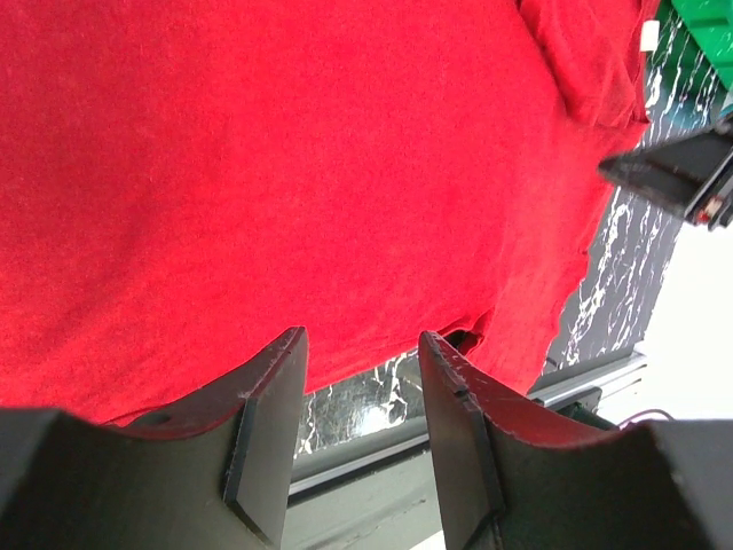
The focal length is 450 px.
Input: Given the gripper's current pointing direction, how far ahead of the fingertips is the red cloth at x=230, y=172? Round it.
Output: About 4 inches.
Input: Is the red cloth at x=230, y=172 leftward or rightward of the gripper?
Output: Left.
